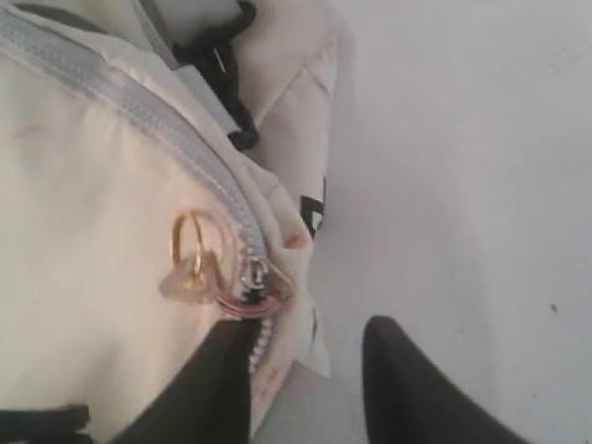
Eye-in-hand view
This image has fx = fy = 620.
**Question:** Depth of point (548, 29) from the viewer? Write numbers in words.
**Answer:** Two hundred seventy millimetres

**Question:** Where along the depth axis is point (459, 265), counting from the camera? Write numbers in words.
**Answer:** Two hundred seventy-six millimetres

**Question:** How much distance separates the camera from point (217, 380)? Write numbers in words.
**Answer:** Ninety-three millimetres

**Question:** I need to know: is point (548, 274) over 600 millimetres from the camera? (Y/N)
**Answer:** N

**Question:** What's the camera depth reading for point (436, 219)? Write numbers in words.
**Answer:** Two hundred eighty-one millimetres

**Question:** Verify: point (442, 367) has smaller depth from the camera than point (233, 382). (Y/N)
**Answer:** N

